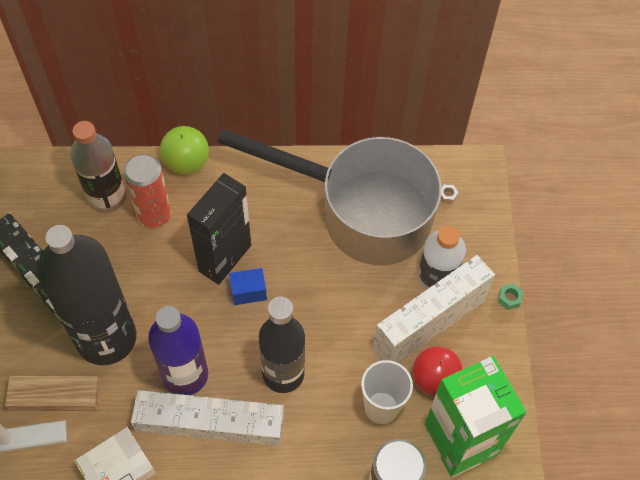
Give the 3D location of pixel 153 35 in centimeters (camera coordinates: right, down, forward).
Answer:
(-29.1, -35.7, 171.3)

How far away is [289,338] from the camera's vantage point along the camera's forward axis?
1.236 m

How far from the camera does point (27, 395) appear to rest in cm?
134.8

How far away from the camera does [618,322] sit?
209.8 centimetres

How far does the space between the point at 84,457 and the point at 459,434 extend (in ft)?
1.630

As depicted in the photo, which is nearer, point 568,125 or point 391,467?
point 391,467

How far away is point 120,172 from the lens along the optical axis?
1.542 meters

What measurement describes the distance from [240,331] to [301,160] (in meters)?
0.265

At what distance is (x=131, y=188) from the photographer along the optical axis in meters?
1.397

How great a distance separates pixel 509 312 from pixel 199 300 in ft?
1.497

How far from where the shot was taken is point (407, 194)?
5.013 ft

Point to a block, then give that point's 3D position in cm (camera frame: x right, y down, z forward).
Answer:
(53, 393), at (-36.7, 21.1, 135.0)

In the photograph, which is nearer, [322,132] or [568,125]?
[322,132]

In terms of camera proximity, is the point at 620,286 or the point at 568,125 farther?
the point at 568,125

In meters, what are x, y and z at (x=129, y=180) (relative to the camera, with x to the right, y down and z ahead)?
(-0.268, -0.084, 1.383)

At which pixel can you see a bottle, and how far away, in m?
(282, 347), 1.243 m

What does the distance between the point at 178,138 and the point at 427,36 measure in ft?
1.675

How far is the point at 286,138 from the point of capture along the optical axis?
6.585ft

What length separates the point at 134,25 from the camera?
1.688 meters
